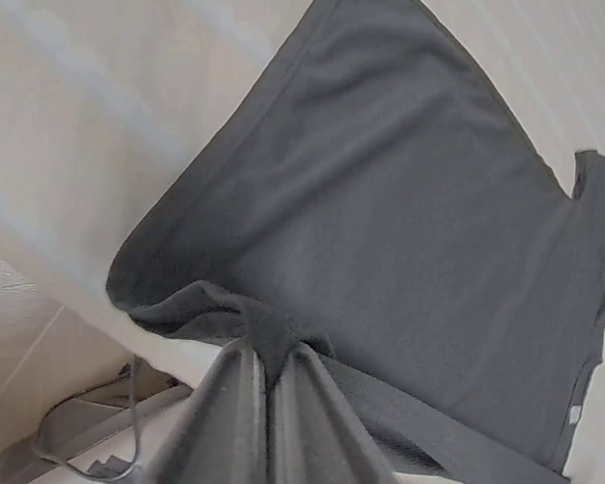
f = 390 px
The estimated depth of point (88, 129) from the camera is 17.0cm.
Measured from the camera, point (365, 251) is 26.1cm away.
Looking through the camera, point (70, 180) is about 16.9cm away.
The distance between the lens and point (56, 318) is 54.7cm.
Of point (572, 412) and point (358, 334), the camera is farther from point (572, 412).
